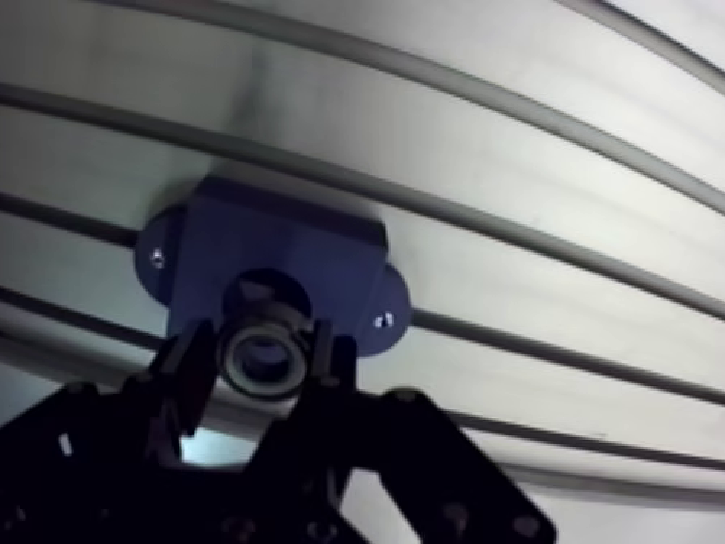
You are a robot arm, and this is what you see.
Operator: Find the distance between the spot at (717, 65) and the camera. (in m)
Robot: about 0.191 meters
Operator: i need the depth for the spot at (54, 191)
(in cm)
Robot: about 21.3 centimeters
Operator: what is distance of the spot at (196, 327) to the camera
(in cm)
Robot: about 16.2 centimeters
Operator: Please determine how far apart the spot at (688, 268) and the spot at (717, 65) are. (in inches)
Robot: about 3.8 inches
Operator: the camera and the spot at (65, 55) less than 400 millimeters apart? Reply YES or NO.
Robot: YES
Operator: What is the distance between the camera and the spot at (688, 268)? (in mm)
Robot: about 233 millimeters
